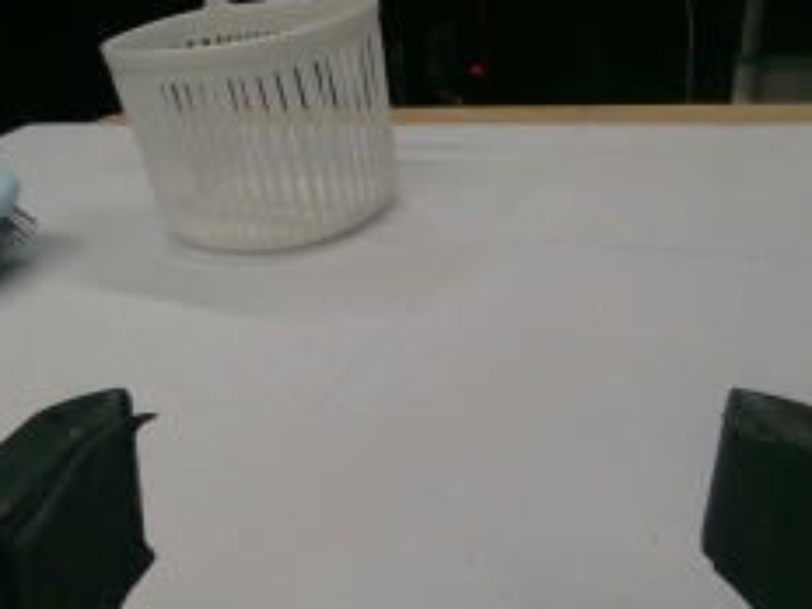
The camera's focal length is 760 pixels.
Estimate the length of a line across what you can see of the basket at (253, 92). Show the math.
Actual size ≈ 11.8 cm
Opposite edges: (133, 134), (387, 106)
Size in pixels = √((387 − 133)² + (134 − 106)²) = 256 px
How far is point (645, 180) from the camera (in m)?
0.359
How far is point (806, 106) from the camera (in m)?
0.451
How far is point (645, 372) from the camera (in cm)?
23.9
